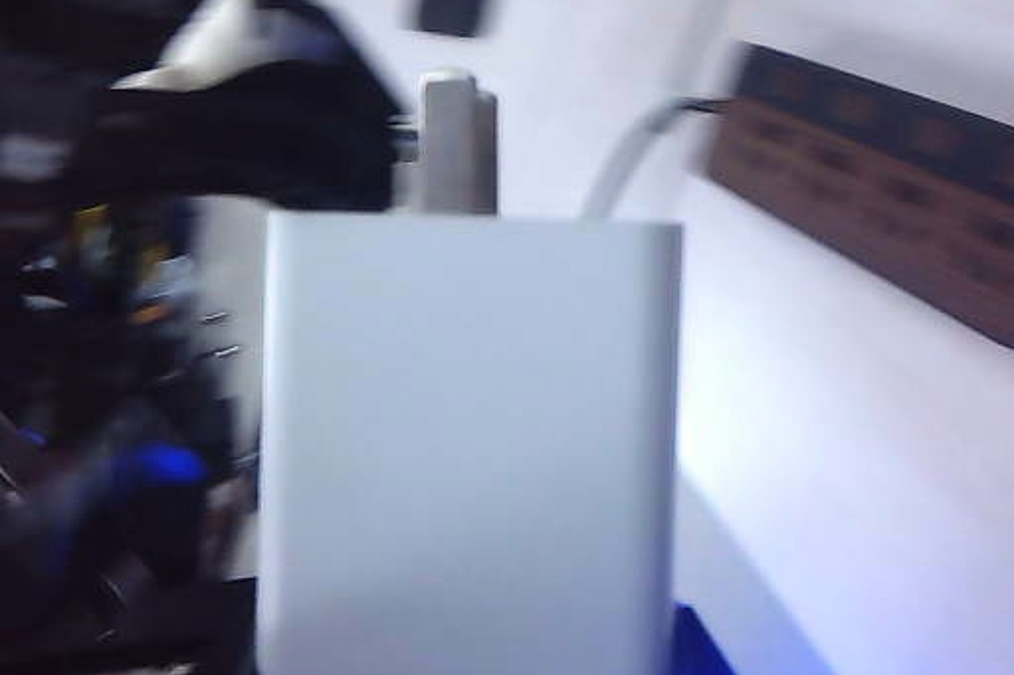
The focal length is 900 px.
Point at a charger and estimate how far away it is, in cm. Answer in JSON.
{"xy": [470, 464], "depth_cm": 9.5}
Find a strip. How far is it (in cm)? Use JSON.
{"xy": [923, 196], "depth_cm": 34.6}
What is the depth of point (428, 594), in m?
0.095
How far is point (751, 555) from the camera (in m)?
0.438
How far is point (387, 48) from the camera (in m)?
0.977
